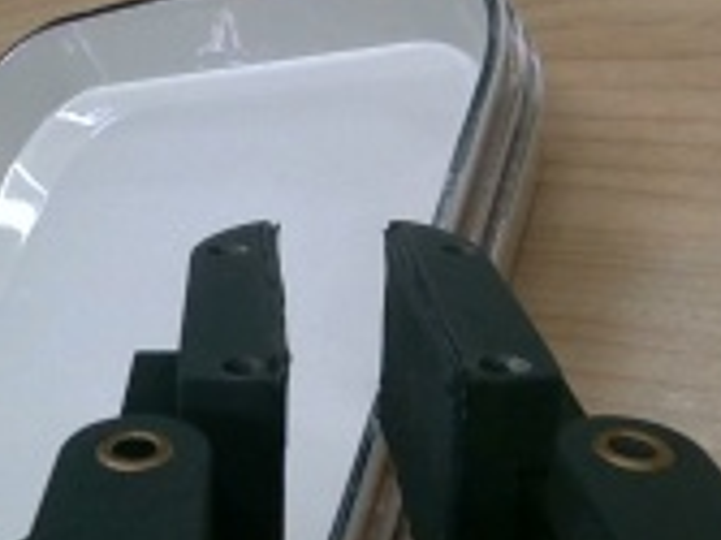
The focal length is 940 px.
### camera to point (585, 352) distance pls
About 14.1 centimetres.

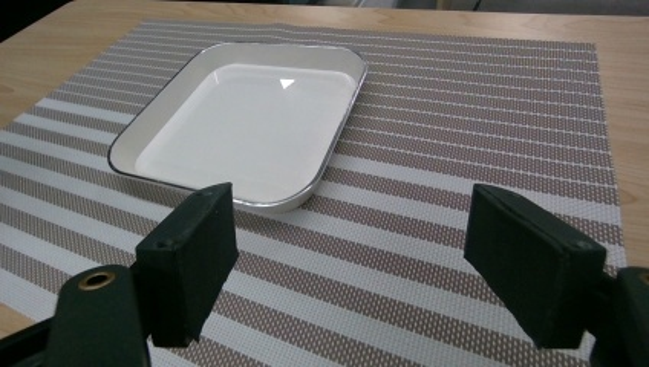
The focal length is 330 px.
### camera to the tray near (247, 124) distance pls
About 24.6 centimetres.

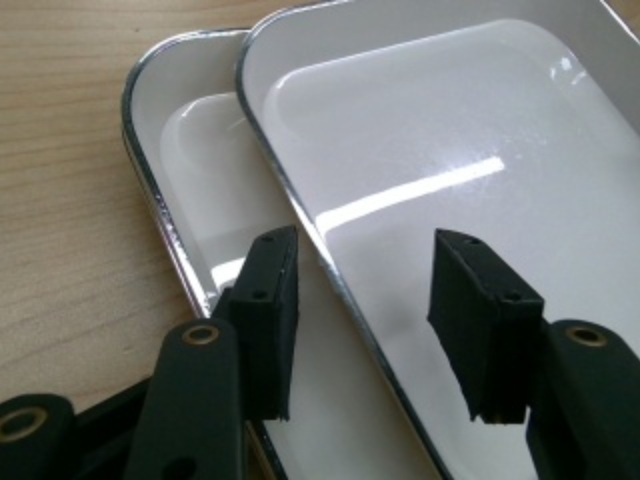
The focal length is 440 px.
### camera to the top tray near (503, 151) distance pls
About 14.6 centimetres.

